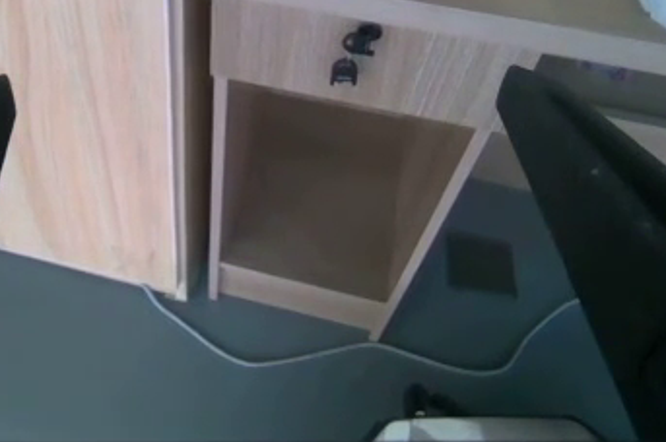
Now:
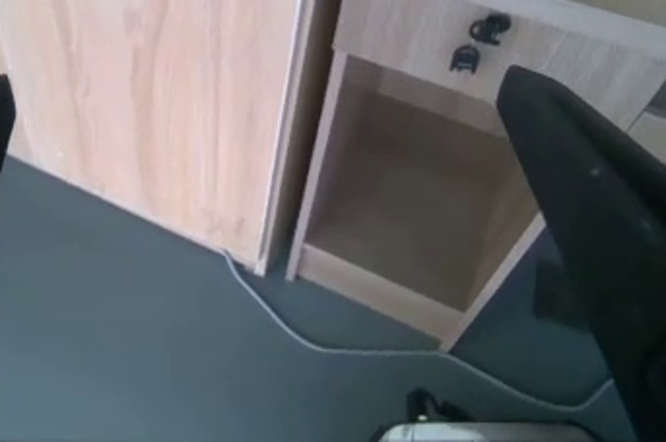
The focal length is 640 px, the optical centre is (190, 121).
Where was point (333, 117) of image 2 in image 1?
[224, 139]
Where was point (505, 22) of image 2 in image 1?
[376, 31]
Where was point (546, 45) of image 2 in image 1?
[419, 50]
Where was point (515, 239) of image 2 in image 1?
[425, 223]
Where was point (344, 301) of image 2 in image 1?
[269, 310]
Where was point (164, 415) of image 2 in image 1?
out of view
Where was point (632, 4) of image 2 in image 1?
[492, 0]
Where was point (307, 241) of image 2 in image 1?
[223, 261]
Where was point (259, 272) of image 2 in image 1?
[180, 297]
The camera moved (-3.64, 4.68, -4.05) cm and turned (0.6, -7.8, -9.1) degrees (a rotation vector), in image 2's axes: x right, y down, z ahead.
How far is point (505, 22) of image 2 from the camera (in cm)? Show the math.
In image 1: (376, 31)
Lens distortion: small
Corrected for the turn = (376, 31) rotated by (-0.6, 7.8, 9.1) degrees = (487, 73)
Disparity in y = 73 − 22 = 51 px
Pixels from centre = 73 − 121 = -48 px
Depth = (focal length × move down − pixels from centre × move ahead) / disparity = (640 × 4.68 − (-48) × (-4.05)) / 51 = (2995.2 − 194.4) / 51 = 2800.8 / 51 = 54.9 cm
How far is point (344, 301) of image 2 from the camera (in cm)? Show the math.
In image 1: (269, 310)
Lens distortion: small
Corrected for the turn = (269, 310) rotated by (-0.6, 7.8, 9.1) degrees = (327, 339)
Disparity in y = 339 − 301 = 38 px
Pixels from centre = 339 − 121 = 218 px
Depth = (focal length × move down − pixels from centre × move ahead) / disparity = (640 × 4.68 − 218 × (-4.05)) / 38 = (2995.2 − (-882.9)) / 38 = 3878.1 / 38 = 102.1 cm
